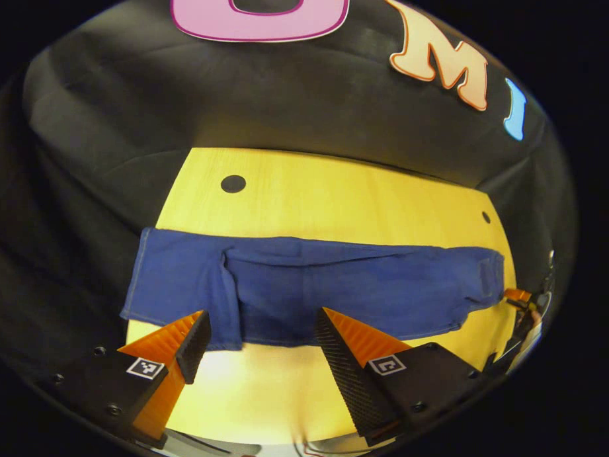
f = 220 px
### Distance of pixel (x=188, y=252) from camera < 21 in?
Yep

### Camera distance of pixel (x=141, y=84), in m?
In camera coordinates, pixel (x=141, y=84) has a depth of 0.226 m.

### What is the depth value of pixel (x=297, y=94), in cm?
In camera coordinates, pixel (x=297, y=94) has a depth of 32.5 cm.

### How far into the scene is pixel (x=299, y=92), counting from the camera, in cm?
Measured from the camera, pixel (x=299, y=92) is 31.8 cm away.

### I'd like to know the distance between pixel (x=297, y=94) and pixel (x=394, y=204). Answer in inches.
Pixel (x=297, y=94) and pixel (x=394, y=204) sit about 14.0 in from each other.

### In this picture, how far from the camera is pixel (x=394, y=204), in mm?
From where the picture was taken, pixel (x=394, y=204) is about 494 mm away.

